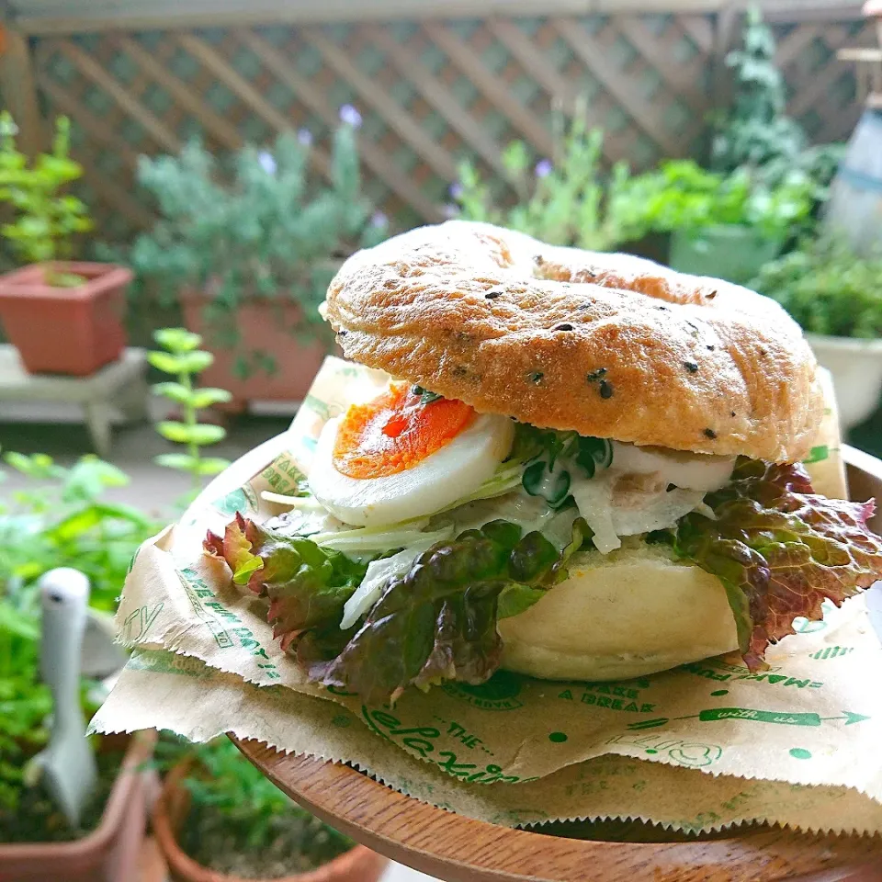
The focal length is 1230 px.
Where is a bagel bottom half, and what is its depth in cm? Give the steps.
Pixel: (621, 618)
Edges: (503, 640), (726, 600)
Size in pixels = √((726 − 503)² + (640 − 600)²) = 227 px
Actual size ≈ 4.7 cm
Distance = focal length × actual size ÷ size in pixels = 1230 × 4.7 ÷ 227 = 25.5 cm
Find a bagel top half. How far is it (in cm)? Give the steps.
Pixel: (580, 342)
Edges: (333, 283), (819, 397)
Size in pixels = √((819 − 333)² + (397 − 283)²) = 499 px
Actual size ≈ 10.1 cm
Distance = focal length × actual size ÷ size in pixels = 1230 × 10.1 ÷ 499 = 24.9 cm
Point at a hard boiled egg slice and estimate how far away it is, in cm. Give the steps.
Pixel: (404, 457)
Edges: (309, 480), (513, 430)
Size in pixels = √((513 − 309)² + (480 − 430)²) = 210 px
Actual size ≈ 4.6 cm
Distance = focal length × actual size ÷ size in pixels = 1230 × 4.6 ÷ 210 = 26.9 cm
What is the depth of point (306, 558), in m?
0.262
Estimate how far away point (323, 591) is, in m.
0.258
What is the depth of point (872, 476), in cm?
30.3
